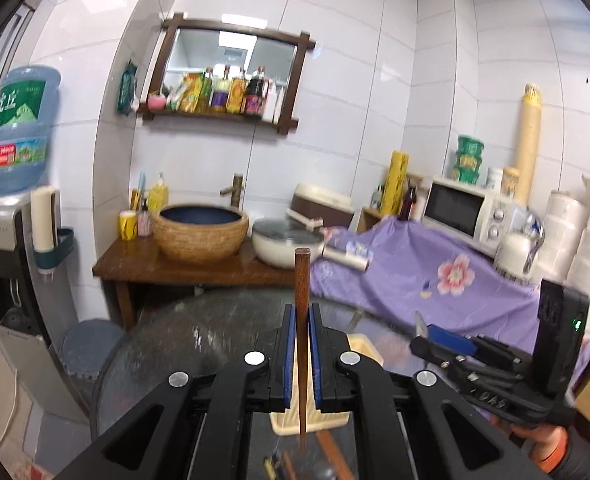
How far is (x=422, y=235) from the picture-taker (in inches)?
39.81

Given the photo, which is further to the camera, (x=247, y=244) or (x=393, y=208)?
(x=393, y=208)

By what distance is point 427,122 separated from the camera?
1160 millimetres

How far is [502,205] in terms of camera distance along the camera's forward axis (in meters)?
0.69

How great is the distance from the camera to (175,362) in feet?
1.35

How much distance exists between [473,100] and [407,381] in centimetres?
162.9

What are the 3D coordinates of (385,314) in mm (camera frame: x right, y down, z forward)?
(323, 266, 815)

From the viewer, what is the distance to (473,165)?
0.90 meters

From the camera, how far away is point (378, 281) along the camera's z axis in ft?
2.91

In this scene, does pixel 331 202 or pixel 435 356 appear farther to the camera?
pixel 331 202

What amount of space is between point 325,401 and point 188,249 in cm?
80.2

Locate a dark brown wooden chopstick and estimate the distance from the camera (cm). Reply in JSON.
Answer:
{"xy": [302, 338], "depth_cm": 11.6}

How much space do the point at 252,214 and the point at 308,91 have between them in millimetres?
709

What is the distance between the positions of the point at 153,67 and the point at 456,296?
162.7cm

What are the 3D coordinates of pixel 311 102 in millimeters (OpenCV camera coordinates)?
(79, -714, 1137)

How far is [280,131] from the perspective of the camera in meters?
1.11

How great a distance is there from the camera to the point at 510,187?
694mm

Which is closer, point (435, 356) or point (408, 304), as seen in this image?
point (435, 356)
